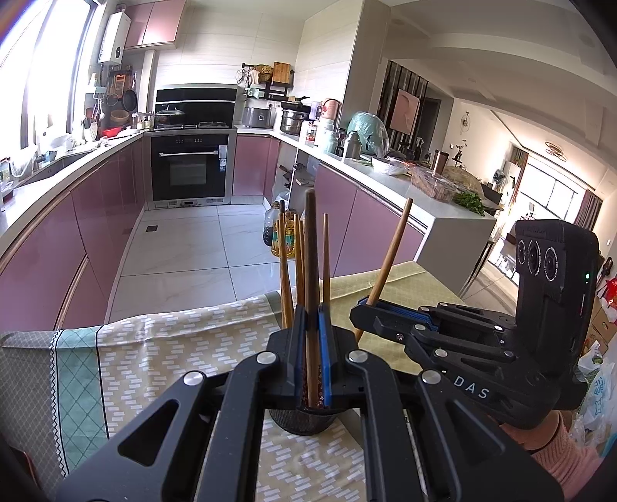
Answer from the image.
the patterned cloth near (154, 355) depth from viewpoint:
9.0 inches
front-most of the spot at pixel (342, 172), the dark chopstick near (311, 263):
the dark chopstick near (311, 263)
the spot at pixel (499, 149) camera depth:
171.0 inches
